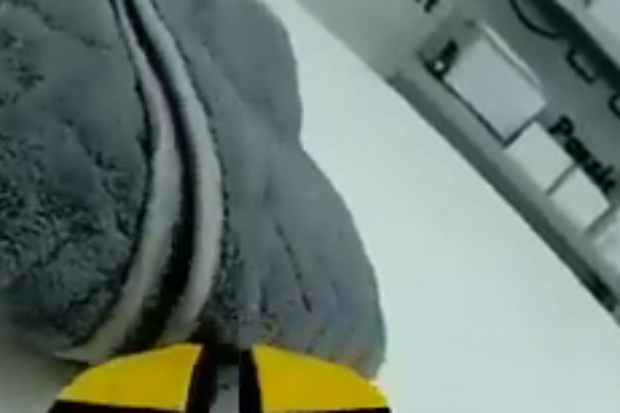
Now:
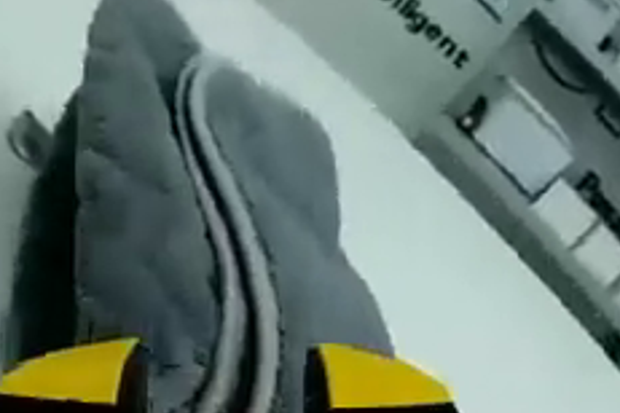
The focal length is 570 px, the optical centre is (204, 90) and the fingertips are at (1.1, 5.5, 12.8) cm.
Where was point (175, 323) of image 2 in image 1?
[98, 183]
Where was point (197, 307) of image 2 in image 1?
[123, 165]
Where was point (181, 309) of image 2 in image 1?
[104, 168]
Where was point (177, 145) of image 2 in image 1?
[110, 6]
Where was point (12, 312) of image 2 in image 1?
out of view
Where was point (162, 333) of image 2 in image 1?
[82, 195]
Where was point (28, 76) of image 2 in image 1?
out of view
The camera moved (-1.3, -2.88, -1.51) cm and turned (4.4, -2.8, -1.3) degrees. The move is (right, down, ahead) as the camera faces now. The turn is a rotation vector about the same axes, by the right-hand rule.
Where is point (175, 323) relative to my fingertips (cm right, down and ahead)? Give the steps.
Match in image 1: (98, 183)
Lens distortion: too large to triangulate
Depth by eye ≈ 13.4 cm
Right of the camera ≈ -0.7 cm
Down from the camera ≈ 5.8 cm
From the fingertips = (right, down, depth) − fingertips = (-0.7, 5.8, 13.4) − (1.1, 5.5, 12.8) = (-1.8, 0.3, 0.6) cm
Between the fingers? maybe
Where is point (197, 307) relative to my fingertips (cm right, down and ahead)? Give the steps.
Match in image 1: (123, 165)
Lens distortion: too large to triangulate
Depth by eye ≈ 13.5 cm
Right of the camera ≈ -0.2 cm
Down from the camera ≈ 5.4 cm
From the fingertips = (right, down, depth) − fingertips = (-0.2, 5.4, 13.5) − (1.1, 5.5, 12.8) = (-1.3, -0.1, 0.7) cm
Between the fingers? maybe
